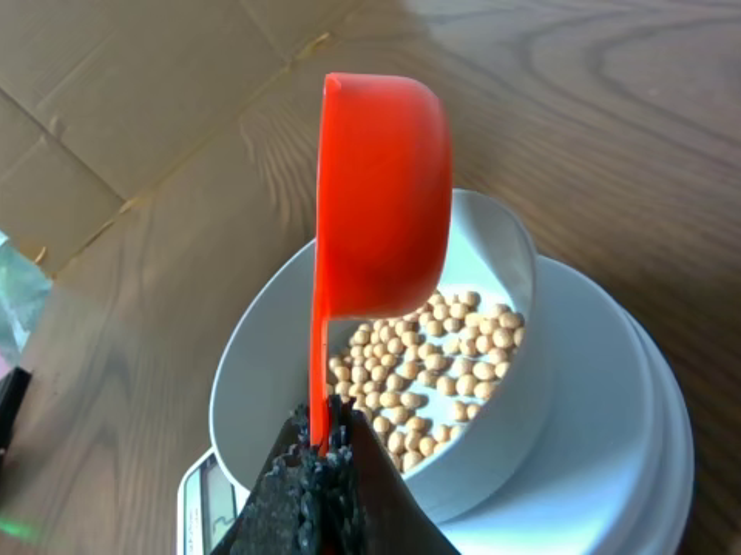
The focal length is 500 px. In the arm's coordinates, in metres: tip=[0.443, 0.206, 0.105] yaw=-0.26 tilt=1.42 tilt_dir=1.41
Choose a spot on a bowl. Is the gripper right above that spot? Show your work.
Bowl: pixel (490, 262)
Spot straight below the gripper: below the picture
Offset right in the picture ≈ 0.044 m
Offset up in the picture ≈ 0.087 m
Picture right, in the arm's axes = (cos(yaw), sin(yaw)) = (cos(-0.26), sin(-0.26)) = (0.966, -0.257)
Picture up, in the arm's axes = (-sin(yaw), cos(yaw)) = (0.257, 0.966)
Move = offset right × picture right + offset up × picture up = 0.044 × (0.966, -0.257) + 0.087 × (0.257, 0.966) = (0.065, 0.073) m
New position = tip + move = (0.443, 0.206) + (0.065, 0.073) = (0.508, 0.279) m
Length of the move = √(0.065² + 0.073²) = 0.098 m
Lined up (within 0.02 m)? 0.098 ≥ 0.02, so no
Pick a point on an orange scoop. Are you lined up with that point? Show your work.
Orange scoop: pixel (383, 171)
Spot straight below the gripper: below the picture
Offset right in the picture ≈ 0.036 m
Offset up in the picture ≈ 0.037 m
Picture right, in the arm's axes = (cos(yaw), sin(yaw)) = (cos(-0.26), sin(-0.26)) = (0.966, -0.257)
Picture up, in the arm's axes = (-sin(yaw), cos(yaw)) = (0.257, 0.966)
Move = offset right × picture right + offset up × picture up = 0.036 × (0.966, -0.257) + 0.037 × (0.257, 0.966) = (0.044, 0.026) m
New position = tip + move = (0.443, 0.206) + (0.044, 0.026) = (0.487, 0.232) m
Length of the move = √(0.044² + 0.026²) = 0.051 m
Lined up (within 0.02 m)? 0.051 ≥ 0.02, so no
